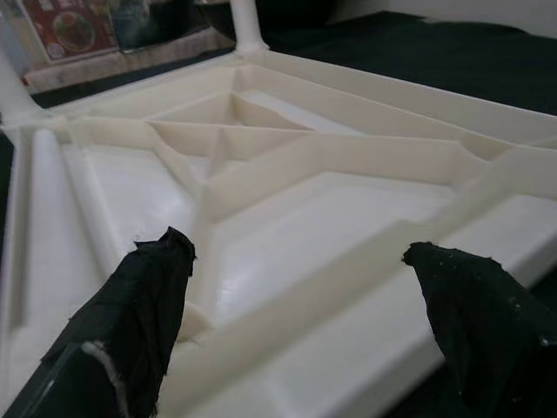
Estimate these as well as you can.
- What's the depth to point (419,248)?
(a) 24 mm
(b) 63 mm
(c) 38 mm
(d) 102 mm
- d
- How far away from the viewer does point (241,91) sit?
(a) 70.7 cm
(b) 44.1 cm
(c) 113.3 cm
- b
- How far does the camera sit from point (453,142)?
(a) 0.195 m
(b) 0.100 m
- a
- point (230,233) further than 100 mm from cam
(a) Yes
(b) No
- a
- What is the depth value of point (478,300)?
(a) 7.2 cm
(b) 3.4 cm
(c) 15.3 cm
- a
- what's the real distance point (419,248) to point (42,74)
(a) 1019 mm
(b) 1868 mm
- a
